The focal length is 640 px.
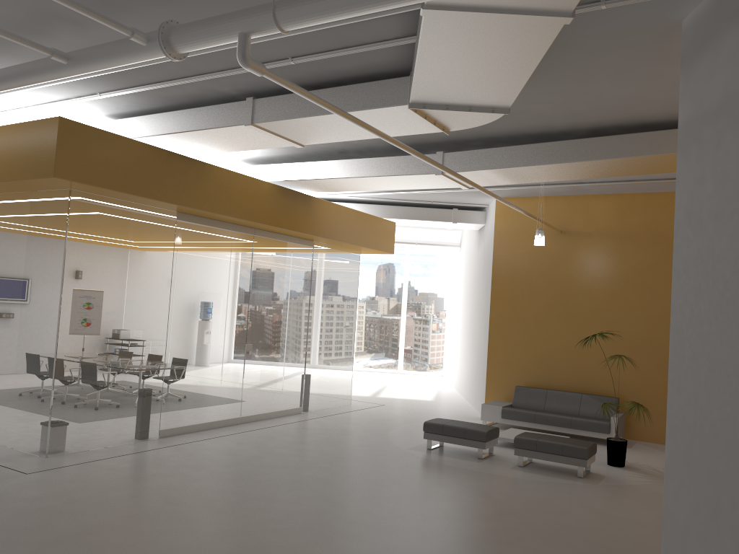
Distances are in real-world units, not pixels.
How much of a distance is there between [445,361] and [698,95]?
53.6ft

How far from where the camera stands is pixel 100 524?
18.4 ft

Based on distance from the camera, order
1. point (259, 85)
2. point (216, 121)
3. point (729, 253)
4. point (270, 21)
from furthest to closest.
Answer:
1. point (216, 121)
2. point (259, 85)
3. point (270, 21)
4. point (729, 253)

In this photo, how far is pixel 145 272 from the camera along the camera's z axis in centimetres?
890

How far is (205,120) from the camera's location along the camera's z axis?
7863 millimetres

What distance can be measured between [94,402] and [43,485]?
171 cm

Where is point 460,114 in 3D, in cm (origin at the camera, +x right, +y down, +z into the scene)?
(94, -168, 662)

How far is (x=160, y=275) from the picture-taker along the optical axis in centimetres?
913

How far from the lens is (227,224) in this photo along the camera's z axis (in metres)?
10.3

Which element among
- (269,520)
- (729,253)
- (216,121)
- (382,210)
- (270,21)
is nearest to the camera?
(729,253)

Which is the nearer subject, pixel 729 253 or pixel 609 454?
pixel 729 253

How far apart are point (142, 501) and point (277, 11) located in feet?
15.6

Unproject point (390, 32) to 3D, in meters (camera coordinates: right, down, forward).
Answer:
(0.19, -2.17, 5.69)

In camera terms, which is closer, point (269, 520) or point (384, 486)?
point (269, 520)

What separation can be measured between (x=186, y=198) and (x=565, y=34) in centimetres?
547

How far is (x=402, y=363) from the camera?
21.0m

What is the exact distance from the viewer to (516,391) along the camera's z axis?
12.3 metres

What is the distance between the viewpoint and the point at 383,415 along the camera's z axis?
41.1 feet

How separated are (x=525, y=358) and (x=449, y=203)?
378 centimetres

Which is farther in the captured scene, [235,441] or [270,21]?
[235,441]

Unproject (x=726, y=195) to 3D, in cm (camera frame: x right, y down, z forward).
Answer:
(240, -55, 430)

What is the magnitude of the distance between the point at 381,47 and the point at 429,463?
5.47 meters

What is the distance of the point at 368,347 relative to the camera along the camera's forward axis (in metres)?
21.1
